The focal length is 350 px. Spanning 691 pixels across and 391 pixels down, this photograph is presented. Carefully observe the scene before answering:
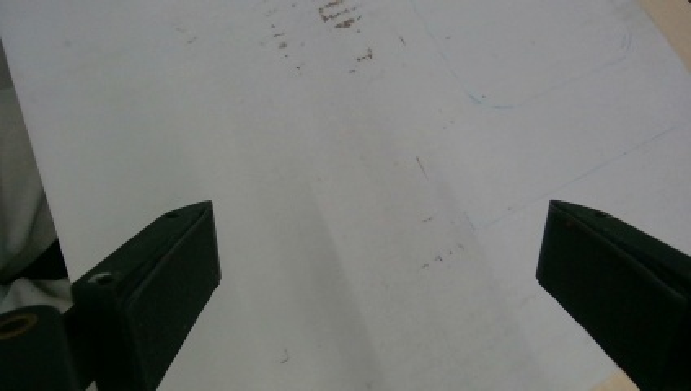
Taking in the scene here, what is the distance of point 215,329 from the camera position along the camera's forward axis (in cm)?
21.7

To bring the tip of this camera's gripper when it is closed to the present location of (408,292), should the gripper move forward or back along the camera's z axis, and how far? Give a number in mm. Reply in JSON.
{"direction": "forward", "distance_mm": 122}

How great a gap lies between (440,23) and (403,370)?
0.267 metres

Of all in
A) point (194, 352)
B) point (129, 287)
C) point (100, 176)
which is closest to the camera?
point (129, 287)

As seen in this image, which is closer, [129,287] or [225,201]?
[129,287]

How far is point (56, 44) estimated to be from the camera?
25.4 cm

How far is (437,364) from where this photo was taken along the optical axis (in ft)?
0.735

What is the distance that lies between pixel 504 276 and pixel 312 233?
0.136 metres

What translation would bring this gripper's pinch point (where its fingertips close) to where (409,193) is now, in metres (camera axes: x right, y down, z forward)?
(0.038, -0.011, 0.140)

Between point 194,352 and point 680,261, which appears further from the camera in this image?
point 194,352

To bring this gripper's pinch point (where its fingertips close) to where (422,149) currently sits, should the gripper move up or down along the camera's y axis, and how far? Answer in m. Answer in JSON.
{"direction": "up", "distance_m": 0.043}

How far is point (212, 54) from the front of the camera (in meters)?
0.264

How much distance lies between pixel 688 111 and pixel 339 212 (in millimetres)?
308

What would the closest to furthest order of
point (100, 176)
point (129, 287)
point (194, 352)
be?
1. point (129, 287)
2. point (194, 352)
3. point (100, 176)

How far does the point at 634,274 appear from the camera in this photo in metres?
0.066

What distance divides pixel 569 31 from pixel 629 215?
0.164 meters

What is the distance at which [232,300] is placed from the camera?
22.2cm

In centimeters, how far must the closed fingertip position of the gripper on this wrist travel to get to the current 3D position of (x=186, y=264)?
5.6

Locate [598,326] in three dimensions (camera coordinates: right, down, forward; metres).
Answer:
(0.056, 0.028, 0.076)

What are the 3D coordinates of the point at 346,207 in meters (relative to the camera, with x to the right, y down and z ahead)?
(0.002, 0.008, 0.244)

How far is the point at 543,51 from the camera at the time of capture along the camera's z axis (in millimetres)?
297

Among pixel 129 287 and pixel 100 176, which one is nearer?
pixel 129 287

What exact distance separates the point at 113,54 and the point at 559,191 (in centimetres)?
34.6

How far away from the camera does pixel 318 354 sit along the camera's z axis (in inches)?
8.62

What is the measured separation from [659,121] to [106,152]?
1.397ft

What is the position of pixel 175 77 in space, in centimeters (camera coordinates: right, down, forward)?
(-12.3, -8.7, 25.6)

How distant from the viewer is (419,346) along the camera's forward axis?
0.741 ft
